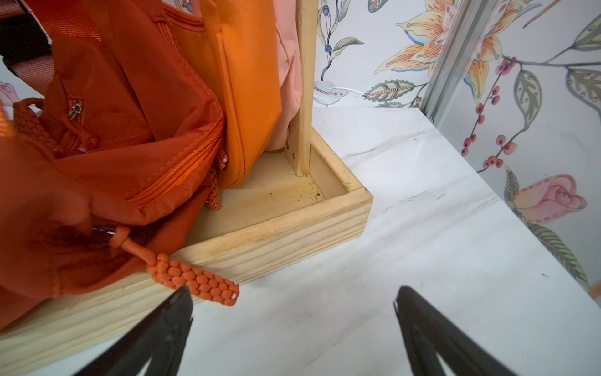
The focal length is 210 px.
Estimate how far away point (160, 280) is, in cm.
12.1
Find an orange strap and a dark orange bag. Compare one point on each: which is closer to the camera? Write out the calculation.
Orange strap: pixel (172, 273), depth ≈ 12.3 cm
Dark orange bag: pixel (130, 136), depth ≈ 21.7 cm
Depths: 12.3 < 21.7
Closer: orange strap
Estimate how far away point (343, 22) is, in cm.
37.6
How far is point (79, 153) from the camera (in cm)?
19.2
